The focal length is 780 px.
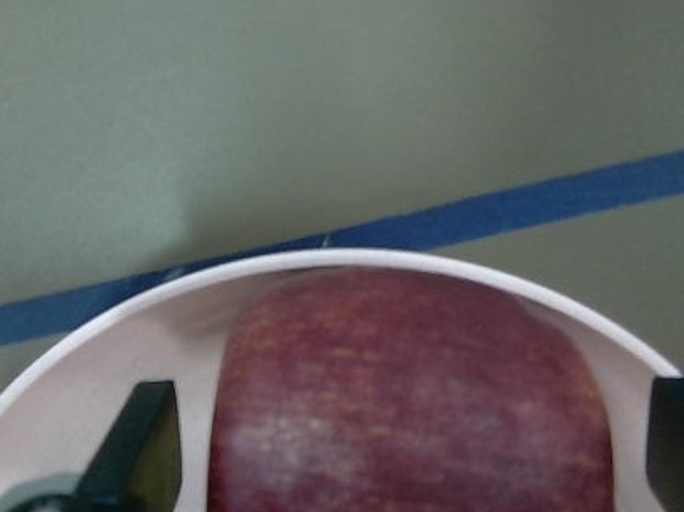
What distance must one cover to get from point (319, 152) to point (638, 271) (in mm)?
80

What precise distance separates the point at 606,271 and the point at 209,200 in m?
0.094

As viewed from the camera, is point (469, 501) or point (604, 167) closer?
point (469, 501)

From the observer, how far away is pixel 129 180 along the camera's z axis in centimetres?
18.0

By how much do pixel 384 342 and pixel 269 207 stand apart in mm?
70

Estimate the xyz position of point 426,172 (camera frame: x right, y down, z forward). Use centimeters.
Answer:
(1.9, -1.9, 17.8)

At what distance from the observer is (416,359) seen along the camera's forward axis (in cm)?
11.8

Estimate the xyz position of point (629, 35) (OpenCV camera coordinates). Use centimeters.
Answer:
(6.4, -4.9, 16.9)

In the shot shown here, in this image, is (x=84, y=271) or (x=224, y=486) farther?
(x=84, y=271)

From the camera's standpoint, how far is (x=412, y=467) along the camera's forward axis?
0.113 meters

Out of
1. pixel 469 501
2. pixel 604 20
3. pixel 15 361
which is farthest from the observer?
pixel 15 361

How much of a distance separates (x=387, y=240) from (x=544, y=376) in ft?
0.227

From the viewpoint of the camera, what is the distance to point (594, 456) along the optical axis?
118mm

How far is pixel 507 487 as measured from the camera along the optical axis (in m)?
0.113

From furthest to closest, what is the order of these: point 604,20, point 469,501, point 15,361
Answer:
point 15,361, point 604,20, point 469,501

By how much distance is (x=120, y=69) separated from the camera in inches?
6.81

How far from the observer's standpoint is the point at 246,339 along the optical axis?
0.421 ft

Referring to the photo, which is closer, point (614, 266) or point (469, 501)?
point (469, 501)

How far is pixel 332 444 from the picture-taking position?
0.373 ft

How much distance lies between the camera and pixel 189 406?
0.605 ft

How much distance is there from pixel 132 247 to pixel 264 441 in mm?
83

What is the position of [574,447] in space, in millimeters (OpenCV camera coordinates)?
(34, 28, 116)

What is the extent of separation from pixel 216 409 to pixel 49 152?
85 mm
